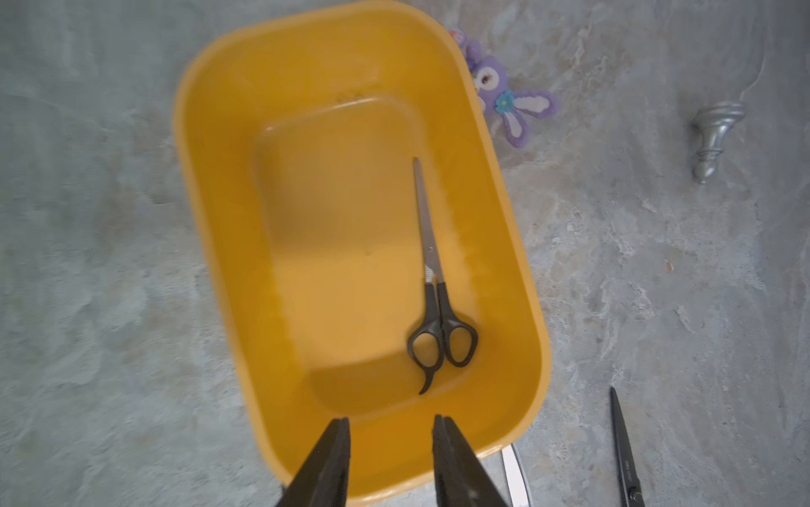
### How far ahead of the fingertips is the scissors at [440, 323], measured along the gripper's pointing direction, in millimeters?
100 mm forward.

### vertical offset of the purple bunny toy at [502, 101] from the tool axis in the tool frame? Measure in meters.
Shift 0.094 m up.

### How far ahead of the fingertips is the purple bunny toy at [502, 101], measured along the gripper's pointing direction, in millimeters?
187 mm forward.

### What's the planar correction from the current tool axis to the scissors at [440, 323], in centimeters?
Go 3.2 cm to the right and 3.9 cm down.

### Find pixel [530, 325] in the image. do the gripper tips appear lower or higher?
The gripper tips are lower in the image.

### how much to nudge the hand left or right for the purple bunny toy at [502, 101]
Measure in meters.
0.083 m to the right, approximately.

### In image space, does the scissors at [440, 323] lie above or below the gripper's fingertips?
In the shot, the scissors at [440, 323] is above the gripper's fingertips.

